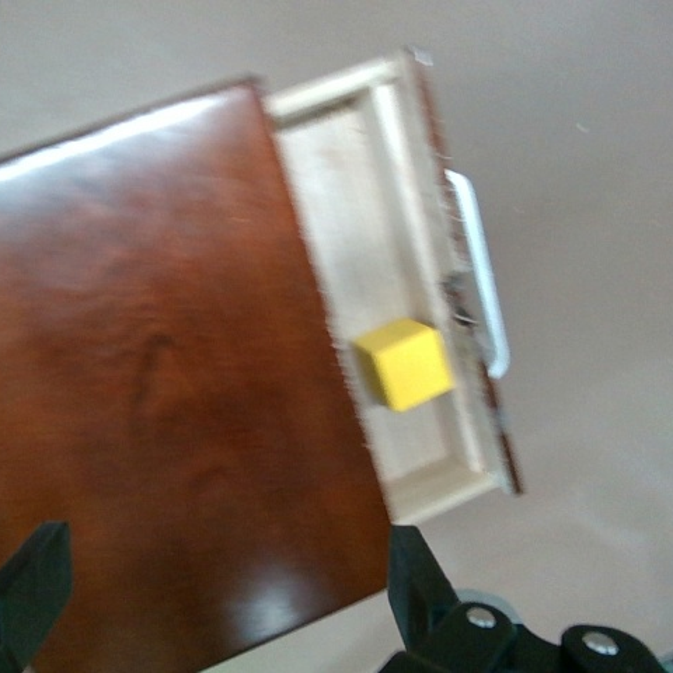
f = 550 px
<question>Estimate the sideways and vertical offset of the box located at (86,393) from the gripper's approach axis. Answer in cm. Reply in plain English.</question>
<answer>The alignment correction needed for the box located at (86,393) in gripper coordinates is 8.7 cm left and 2.1 cm up.</answer>
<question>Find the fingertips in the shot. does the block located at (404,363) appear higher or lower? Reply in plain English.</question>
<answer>In the shot, the block located at (404,363) appears higher than the fingertips.</answer>
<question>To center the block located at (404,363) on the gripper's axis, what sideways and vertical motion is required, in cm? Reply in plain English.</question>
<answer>The sideways and vertical offset from the gripper's axis to the block located at (404,363) is 11.7 cm right and 2.6 cm up.</answer>
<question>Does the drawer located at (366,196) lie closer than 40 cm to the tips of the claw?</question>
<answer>yes</answer>
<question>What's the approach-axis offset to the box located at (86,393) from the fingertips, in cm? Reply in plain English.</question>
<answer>Ignoring sideways offset, the box located at (86,393) is ahead of the fingertips along the approach axis by 14.5 cm.</answer>
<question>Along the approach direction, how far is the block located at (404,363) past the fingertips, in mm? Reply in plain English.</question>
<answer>In the pointing direction, the distance still to close between the jaws and the block located at (404,363) is 236 mm.</answer>
